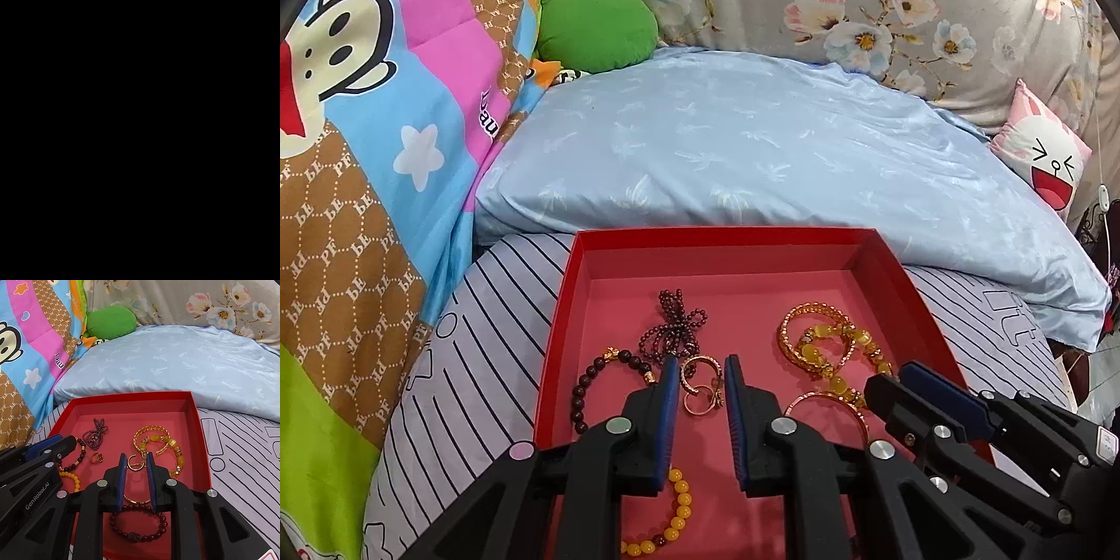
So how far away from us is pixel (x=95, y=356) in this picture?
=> approximately 46.8 centimeters
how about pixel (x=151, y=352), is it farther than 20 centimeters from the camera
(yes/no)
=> yes
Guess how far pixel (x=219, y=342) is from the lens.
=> approximately 50.1 centimeters
